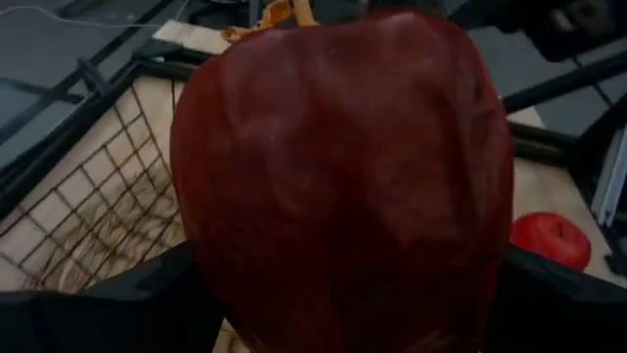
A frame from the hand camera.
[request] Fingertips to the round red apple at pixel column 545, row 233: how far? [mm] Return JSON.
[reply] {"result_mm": 335}
